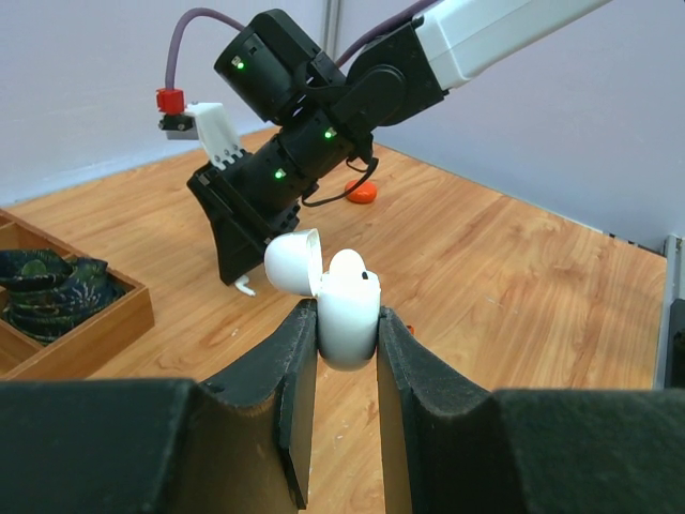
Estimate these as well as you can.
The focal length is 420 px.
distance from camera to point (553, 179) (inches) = 29.8
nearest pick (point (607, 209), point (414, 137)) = point (607, 209)
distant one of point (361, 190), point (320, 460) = point (361, 190)
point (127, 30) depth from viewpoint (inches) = 22.1
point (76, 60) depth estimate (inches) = 20.8
